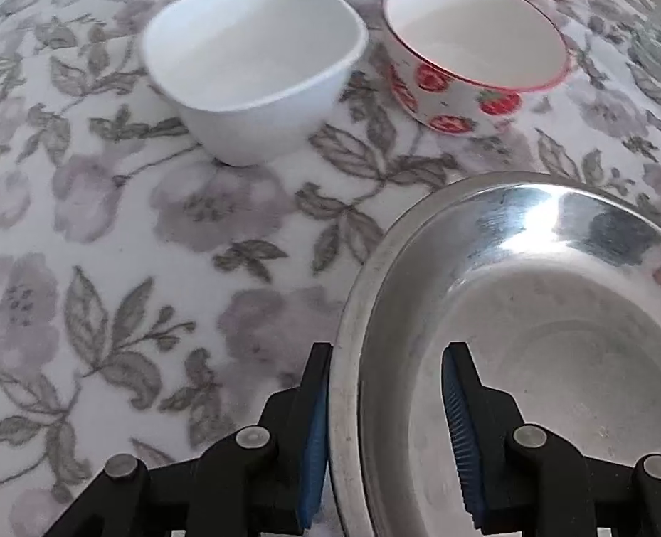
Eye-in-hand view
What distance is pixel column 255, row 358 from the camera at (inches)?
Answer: The depth is 7.8 inches.
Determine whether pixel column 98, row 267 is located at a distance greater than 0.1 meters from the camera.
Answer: yes
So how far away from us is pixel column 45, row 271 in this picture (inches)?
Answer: About 8.2 inches from the camera.
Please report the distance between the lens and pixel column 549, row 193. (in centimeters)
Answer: Approximately 16.3 centimeters.
